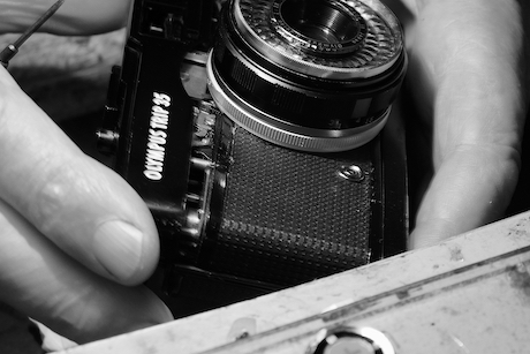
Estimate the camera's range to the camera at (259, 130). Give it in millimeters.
Roughly 326 millimeters.

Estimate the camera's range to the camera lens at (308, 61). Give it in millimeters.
Roughly 322 millimeters.

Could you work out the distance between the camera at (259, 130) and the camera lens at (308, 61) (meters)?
I get 0.024 meters.

